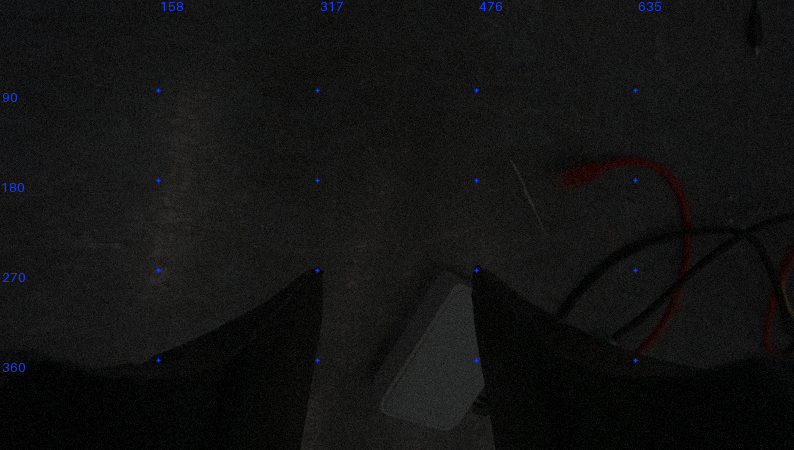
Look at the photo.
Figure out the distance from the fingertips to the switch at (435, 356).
~141 mm.
